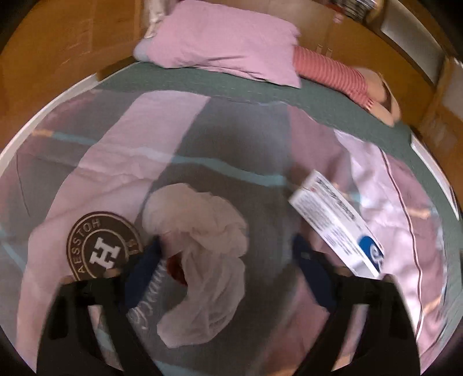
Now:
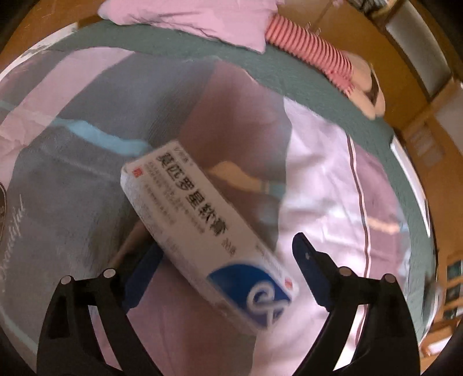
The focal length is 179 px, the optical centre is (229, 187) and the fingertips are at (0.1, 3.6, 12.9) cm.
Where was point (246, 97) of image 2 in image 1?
[315, 135]
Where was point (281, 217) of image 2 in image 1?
[363, 213]
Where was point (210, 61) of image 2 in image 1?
[280, 105]
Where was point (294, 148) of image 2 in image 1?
[355, 168]
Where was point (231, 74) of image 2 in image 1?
[298, 116]
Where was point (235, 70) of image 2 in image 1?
[298, 111]
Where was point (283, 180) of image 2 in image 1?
[357, 190]
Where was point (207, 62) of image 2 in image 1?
[279, 107]
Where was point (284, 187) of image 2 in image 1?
[359, 195]
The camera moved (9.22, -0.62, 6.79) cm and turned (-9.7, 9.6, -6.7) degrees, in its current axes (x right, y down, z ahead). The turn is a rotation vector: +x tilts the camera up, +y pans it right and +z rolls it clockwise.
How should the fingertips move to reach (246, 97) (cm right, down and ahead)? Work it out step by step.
Match in image 1: (315, 135)
Lens distortion: too large to triangulate
Depth ≈ 20.4 cm
Right of the camera ≈ 2.1 cm
Down from the camera ≈ -11.5 cm
Offset = (right, down, depth) − fingertips = (2.1, -11.5, 20.4) − (0.1, 3.6, 12.9) = (2.0, -15.1, 7.5) cm
Would closing now pinch that exact spot? no
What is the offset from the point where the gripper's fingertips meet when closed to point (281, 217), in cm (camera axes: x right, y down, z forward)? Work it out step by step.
Match in image 1: (363, 213)
Lens distortion: too large to triangulate
Depth ≈ 14.0 cm
Right of the camera ≈ 4.3 cm
Down from the camera ≈ 2.4 cm
Offset = (right, down, depth) − fingertips = (4.3, 2.4, 14.0) − (0.1, 3.6, 12.9) = (4.2, -1.2, 1.1) cm
Would closing now pinch that exact spot? maybe
